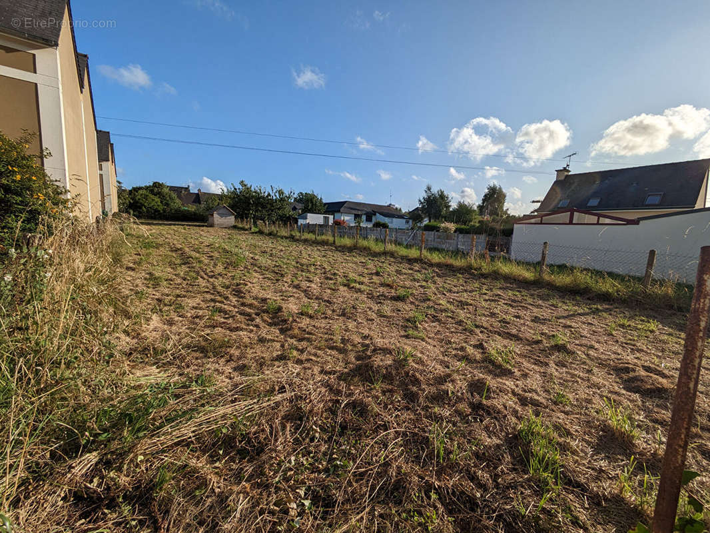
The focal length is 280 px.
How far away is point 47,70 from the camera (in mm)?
6496

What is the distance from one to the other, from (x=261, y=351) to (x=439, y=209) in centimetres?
3898

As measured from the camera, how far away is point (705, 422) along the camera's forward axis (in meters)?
2.31

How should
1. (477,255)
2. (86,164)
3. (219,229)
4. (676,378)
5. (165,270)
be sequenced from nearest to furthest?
(676,378), (165,270), (477,255), (86,164), (219,229)

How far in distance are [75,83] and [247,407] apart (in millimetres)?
13407

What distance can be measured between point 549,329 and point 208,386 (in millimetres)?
4559

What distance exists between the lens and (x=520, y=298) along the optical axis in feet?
19.3

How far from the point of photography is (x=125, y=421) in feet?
5.71

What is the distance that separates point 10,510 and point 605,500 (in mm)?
2970

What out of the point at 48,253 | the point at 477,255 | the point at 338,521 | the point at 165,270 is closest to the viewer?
the point at 338,521

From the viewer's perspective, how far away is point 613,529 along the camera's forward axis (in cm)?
143

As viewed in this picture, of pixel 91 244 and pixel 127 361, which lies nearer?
pixel 127 361

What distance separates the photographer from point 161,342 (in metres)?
2.94

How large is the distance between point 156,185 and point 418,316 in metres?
40.0

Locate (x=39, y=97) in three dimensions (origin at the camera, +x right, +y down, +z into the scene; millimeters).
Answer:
(-7271, -3893, 6461)

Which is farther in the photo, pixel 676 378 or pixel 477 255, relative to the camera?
pixel 477 255

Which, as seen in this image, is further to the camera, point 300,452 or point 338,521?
point 300,452

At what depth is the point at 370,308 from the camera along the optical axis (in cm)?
468

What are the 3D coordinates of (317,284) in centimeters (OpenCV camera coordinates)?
(-81, 38, 604)

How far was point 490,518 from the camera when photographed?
147 centimetres

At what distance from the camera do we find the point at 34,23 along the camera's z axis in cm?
631

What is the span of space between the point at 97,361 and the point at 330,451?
194cm

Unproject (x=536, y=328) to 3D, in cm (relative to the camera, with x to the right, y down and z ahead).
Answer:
(272, 93, 421)
